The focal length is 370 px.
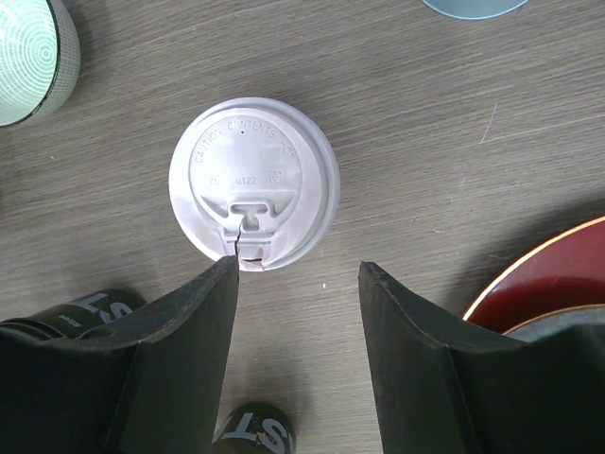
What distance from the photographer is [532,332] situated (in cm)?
25.0

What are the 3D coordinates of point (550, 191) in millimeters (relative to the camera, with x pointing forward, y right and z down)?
(256, 172, -24)

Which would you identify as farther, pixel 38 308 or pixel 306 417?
pixel 38 308

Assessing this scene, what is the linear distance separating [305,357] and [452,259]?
0.466 ft

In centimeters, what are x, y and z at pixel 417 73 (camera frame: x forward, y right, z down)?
(25.4, 7.8, -10.6)

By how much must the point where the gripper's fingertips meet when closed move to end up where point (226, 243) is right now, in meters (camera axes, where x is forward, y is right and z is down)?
(0.041, -0.037, -0.009)

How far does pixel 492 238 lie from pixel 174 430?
253 mm

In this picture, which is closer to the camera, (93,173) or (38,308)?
(93,173)

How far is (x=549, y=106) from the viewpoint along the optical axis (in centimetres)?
24.6

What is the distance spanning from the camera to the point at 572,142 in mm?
248

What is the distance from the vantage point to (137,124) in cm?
29.2

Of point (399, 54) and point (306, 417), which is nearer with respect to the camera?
point (399, 54)

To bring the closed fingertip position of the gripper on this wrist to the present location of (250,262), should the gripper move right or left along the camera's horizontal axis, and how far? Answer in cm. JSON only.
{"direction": "left", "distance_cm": 2.4}

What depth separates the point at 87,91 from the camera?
29.2 cm

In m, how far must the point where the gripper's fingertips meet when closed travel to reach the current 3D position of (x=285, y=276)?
0.15

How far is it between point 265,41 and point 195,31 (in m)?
0.05

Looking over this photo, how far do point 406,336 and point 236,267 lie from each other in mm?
87

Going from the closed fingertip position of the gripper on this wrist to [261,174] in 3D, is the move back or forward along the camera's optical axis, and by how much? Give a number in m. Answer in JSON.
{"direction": "forward", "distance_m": 0.033}

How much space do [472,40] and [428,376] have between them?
250 mm

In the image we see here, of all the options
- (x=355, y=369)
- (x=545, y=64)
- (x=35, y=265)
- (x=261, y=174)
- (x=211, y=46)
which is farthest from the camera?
(x=35, y=265)

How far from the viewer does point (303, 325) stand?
0.30m

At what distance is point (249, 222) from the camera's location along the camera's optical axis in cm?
19.0

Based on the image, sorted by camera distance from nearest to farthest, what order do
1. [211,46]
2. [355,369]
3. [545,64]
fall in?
1. [545,64]
2. [211,46]
3. [355,369]

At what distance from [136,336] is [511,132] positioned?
265mm

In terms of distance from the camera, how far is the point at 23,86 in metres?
0.27

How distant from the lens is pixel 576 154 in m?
0.25

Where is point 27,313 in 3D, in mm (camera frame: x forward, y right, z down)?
(345, -260, 82)
